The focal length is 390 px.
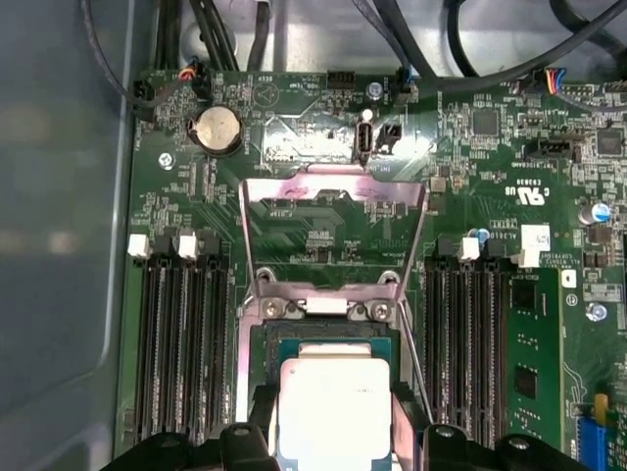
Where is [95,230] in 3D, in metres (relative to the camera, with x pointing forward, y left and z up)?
(0.154, 0.086, 0.004)

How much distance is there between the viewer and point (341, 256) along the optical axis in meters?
0.174

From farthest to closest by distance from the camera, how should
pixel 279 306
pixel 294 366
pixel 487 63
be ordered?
pixel 487 63 > pixel 279 306 > pixel 294 366

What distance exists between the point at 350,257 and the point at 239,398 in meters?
0.078

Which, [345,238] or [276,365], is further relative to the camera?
[345,238]

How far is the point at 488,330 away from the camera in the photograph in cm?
16.6

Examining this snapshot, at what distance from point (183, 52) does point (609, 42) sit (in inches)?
8.10

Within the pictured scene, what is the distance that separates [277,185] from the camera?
0.405ft

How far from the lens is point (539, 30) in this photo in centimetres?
19.8

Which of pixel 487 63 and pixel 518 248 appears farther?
pixel 487 63

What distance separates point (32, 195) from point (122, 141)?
0.063 m

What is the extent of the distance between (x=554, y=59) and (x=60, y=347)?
0.231 m

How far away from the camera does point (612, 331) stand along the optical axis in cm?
17.1

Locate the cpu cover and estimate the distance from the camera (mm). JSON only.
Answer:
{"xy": [333, 187], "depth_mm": 125}

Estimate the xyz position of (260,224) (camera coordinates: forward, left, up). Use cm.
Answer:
(17.5, 2.3, 0.7)

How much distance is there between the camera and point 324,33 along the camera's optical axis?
0.198 metres

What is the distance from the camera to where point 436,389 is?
0.546 ft

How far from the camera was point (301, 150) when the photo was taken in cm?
17.8
